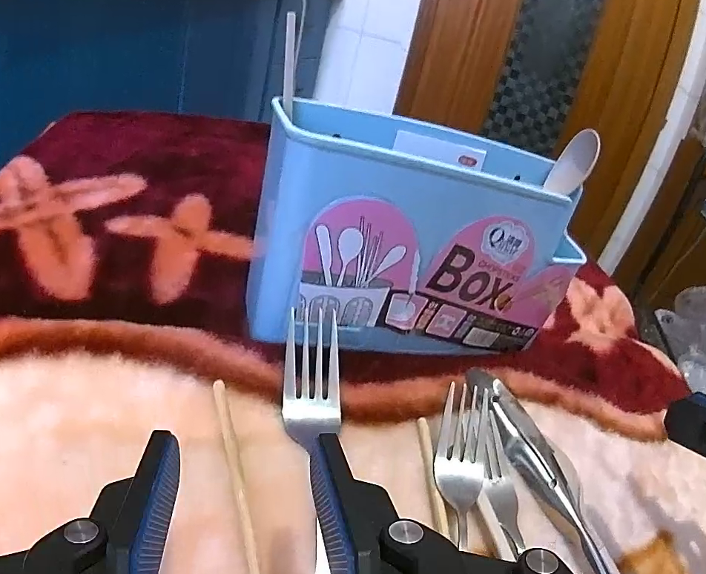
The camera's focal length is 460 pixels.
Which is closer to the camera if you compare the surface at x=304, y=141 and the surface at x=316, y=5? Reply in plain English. The nearer to the camera, of the surface at x=304, y=141 and the surface at x=316, y=5, is the surface at x=304, y=141.
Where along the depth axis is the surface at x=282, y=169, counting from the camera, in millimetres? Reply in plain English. The distance between the lens and the surface at x=282, y=169 is 181 mm.
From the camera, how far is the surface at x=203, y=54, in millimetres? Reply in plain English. The distance from the camera to the surface at x=203, y=54 is 875 mm.
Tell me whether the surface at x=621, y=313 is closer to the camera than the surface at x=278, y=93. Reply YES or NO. YES
